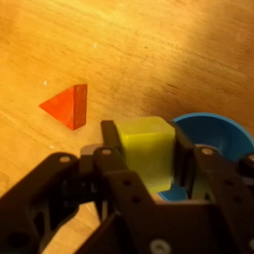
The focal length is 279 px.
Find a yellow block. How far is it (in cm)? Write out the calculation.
Location: (148, 151)
Edges: (142, 117), (162, 191)
Size in pixels = √((162 − 142)² + (191 − 117)²) = 77 px
Actual size ≈ 4.3 cm
Depth = focal length × actual size / size in pixels = 279 × 4.3 / 77 = 15.6 cm
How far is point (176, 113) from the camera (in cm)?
28.4
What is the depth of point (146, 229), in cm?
7.3
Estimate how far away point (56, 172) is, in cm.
10.9
